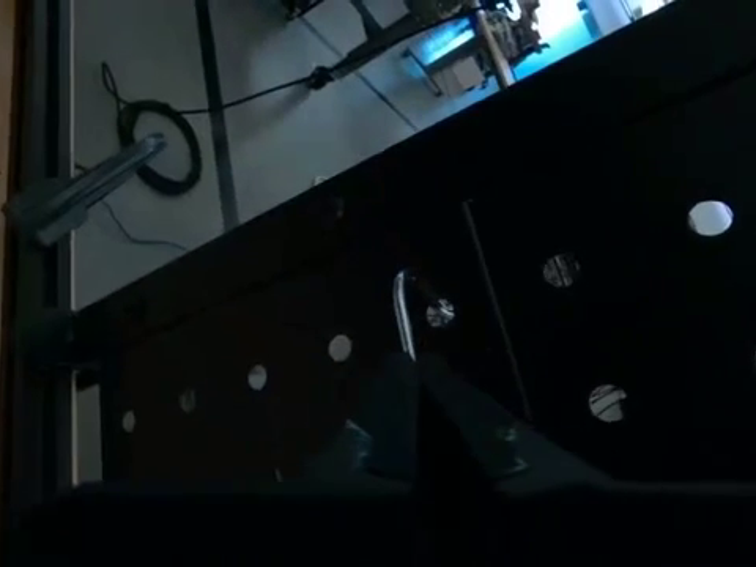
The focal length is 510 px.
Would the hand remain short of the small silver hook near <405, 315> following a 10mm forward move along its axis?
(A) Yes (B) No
(A) Yes
